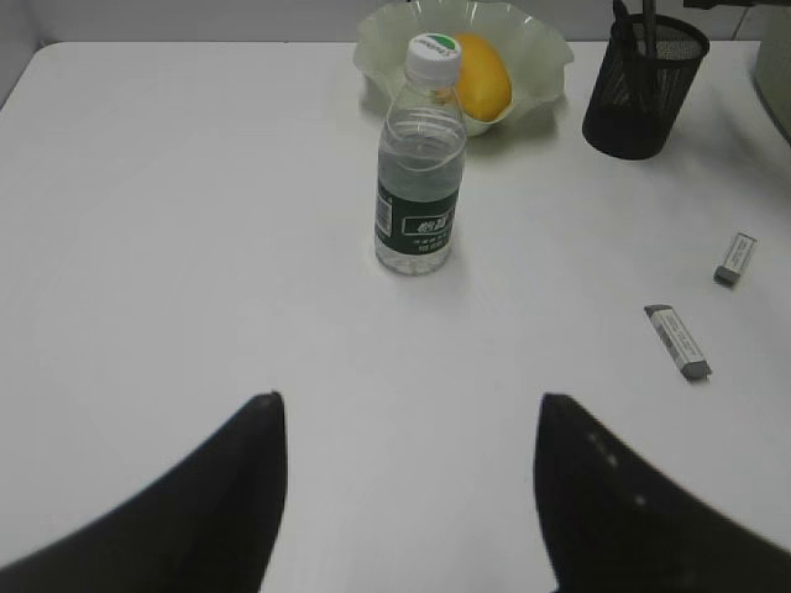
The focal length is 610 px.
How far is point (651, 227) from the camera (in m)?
0.508
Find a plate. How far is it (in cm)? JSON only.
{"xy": [545, 56], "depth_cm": 60.2}
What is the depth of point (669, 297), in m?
0.459
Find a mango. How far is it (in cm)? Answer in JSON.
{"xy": [482, 74], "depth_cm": 55.6}
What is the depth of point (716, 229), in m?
0.511
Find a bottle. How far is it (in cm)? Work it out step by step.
Location: (422, 184)
Endpoints: (379, 150), (464, 158)
Size in pixels = √((464 − 379)² + (158 − 150)²) = 85 px
True size ≈ 5.5 cm
Distance = focal length × true size / size in pixels = 610 × 5.5 / 85 = 39.5 cm
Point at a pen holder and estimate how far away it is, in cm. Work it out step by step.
Location: (642, 79)
Endpoints: (599, 70), (688, 92)
Size in pixels = √((688 − 599)² + (92 − 70)²) = 92 px
True size ≈ 7.6 cm
Distance = focal length × true size / size in pixels = 610 × 7.6 / 92 = 50.4 cm
